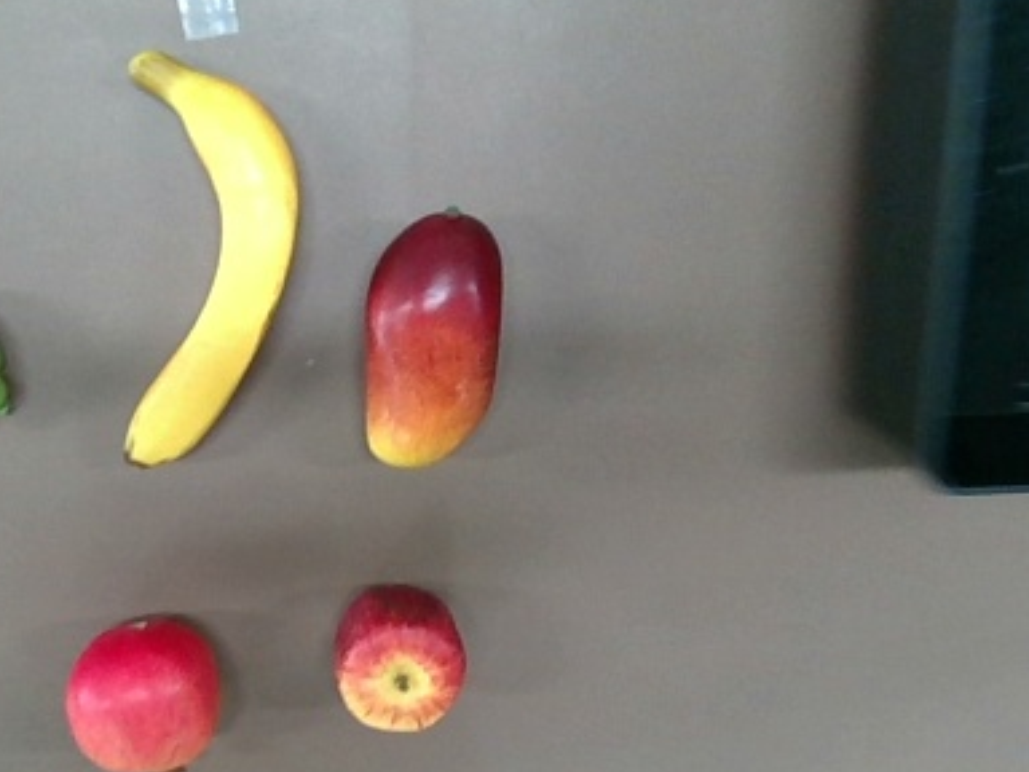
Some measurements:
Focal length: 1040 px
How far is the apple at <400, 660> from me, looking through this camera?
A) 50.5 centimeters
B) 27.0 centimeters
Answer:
A
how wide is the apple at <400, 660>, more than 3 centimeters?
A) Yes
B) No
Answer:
A
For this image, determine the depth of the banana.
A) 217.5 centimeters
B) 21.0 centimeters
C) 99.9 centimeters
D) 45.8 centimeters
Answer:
D
